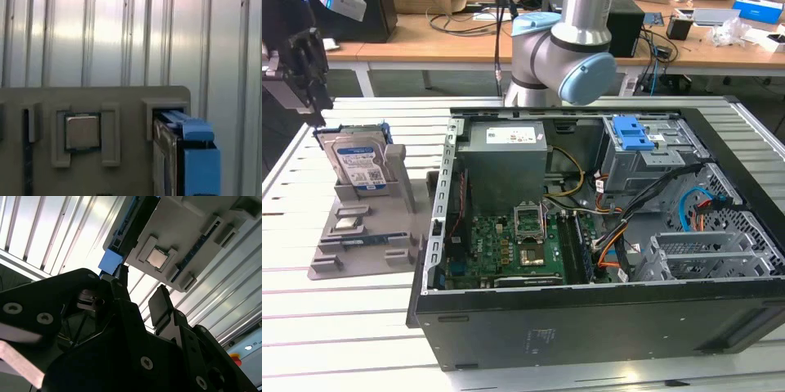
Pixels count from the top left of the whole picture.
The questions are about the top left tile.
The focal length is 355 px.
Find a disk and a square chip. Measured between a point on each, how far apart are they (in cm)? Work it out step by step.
Disk: at (195, 161), depth ≈ 19.7 cm
Square chip: at (82, 131), depth ≈ 33.6 cm
Difference in the image plane ≈ 8.3 cm
Depth difference = 33.6 - 19.7 = 13.9 cm
Straight-line distance = √(difference in the image plane² + depth difference²) = √(8.3² + 13.9²) = 16.2 cm
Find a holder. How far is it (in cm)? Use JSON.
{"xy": [17, 157], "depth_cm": 34.1}
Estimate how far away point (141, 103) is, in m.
0.347
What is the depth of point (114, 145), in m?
0.338
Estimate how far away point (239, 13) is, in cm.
36.4
